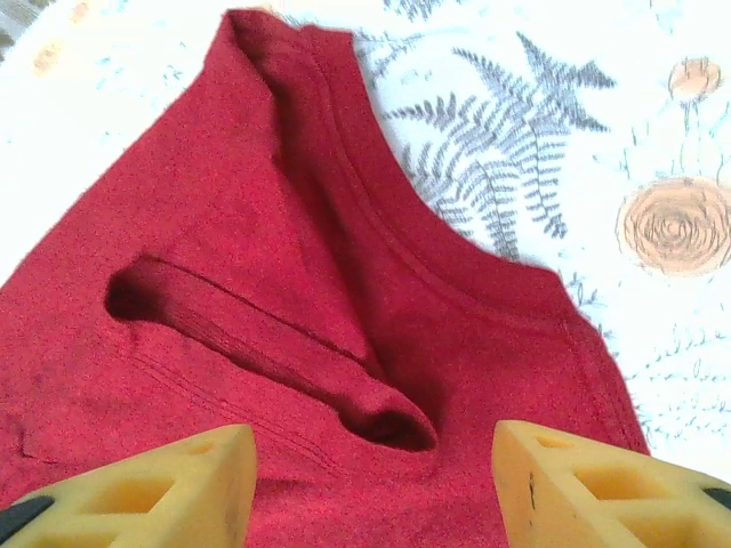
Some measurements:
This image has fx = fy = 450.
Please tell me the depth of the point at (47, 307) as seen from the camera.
Approximately 23.6 centimeters.
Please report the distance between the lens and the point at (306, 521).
Approximately 18.2 centimeters.
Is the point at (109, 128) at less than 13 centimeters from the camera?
No.
